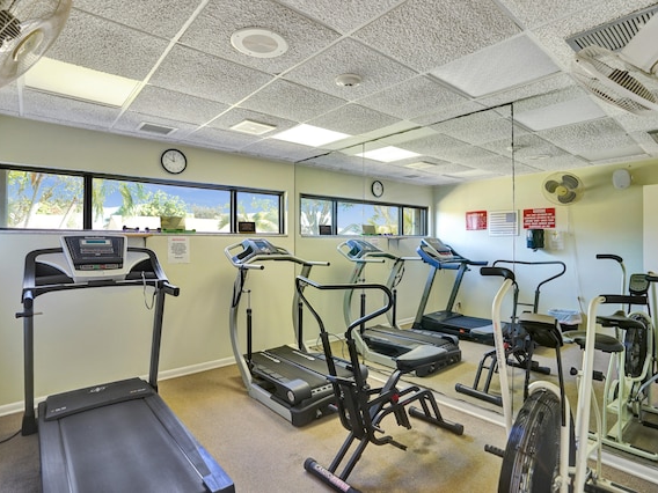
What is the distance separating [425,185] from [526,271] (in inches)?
74.0

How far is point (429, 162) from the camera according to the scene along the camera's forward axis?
448cm

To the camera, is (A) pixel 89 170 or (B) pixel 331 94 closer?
(B) pixel 331 94

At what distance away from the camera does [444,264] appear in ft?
14.2

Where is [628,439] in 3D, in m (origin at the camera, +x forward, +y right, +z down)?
(2.49, 2.11, 1.36)

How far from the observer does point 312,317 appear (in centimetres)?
484

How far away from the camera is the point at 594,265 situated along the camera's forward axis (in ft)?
10.6

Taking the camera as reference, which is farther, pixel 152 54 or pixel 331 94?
pixel 331 94

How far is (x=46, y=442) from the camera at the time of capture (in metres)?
2.23

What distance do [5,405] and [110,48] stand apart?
308cm

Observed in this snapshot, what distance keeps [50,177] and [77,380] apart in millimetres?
1888

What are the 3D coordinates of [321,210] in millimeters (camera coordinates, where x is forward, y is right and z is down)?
(5063, -99, -507)

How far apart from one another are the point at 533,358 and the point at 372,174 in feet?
9.71

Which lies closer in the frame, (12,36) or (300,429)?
(12,36)

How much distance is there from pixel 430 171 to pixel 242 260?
8.75ft

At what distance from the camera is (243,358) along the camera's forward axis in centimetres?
378

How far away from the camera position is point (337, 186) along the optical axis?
16.7ft

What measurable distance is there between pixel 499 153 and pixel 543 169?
48 cm

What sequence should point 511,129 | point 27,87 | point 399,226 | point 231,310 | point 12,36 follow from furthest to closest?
1. point 399,226
2. point 231,310
3. point 511,129
4. point 27,87
5. point 12,36

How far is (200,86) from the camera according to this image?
2.59m

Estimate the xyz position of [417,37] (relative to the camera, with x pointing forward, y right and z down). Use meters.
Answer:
(1.93, 0.47, -1.12)

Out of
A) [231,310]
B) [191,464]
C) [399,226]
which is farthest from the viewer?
[399,226]

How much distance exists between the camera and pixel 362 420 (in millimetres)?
2195
